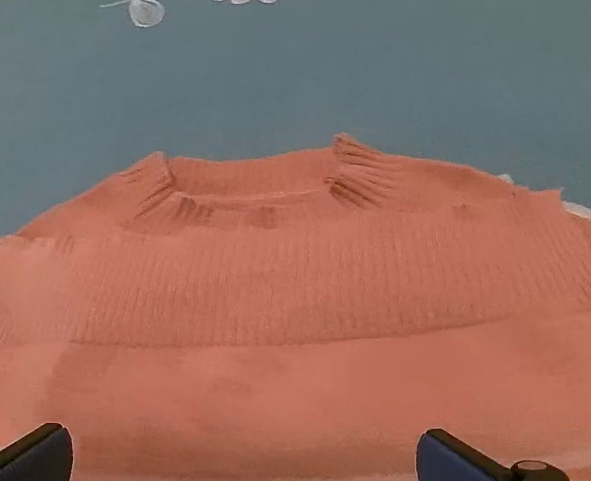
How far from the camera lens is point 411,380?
0.882 feet

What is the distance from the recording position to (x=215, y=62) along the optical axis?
18.14 inches

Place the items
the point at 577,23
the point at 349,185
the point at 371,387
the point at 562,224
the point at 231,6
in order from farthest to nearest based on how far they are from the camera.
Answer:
the point at 231,6 → the point at 577,23 → the point at 349,185 → the point at 562,224 → the point at 371,387

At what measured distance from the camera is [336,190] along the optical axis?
0.358 meters

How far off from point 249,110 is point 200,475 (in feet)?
0.909

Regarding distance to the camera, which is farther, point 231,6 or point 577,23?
point 231,6

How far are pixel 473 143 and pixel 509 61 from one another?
0.109 meters

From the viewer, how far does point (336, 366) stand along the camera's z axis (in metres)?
0.280

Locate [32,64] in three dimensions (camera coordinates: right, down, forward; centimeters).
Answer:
(-28.1, -20.2, 52.0)

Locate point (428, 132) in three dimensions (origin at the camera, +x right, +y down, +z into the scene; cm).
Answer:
(9.8, -8.0, 38.3)

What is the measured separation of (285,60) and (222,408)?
0.301 meters

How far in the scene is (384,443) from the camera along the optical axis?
253 mm

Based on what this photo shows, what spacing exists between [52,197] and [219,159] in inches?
5.53

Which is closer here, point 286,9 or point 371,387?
point 371,387

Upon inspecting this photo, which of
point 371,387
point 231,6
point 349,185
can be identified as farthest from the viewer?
point 231,6

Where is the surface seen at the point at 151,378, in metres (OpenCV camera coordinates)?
(-0.081, 0.077, 0.289)

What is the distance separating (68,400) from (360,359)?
0.170 m

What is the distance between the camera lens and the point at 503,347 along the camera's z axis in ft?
0.886

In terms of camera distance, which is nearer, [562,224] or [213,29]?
[562,224]

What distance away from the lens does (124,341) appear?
11.87 inches

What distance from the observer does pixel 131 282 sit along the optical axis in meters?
0.324

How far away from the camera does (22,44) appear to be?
55.2 centimetres

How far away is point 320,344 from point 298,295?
3.3cm
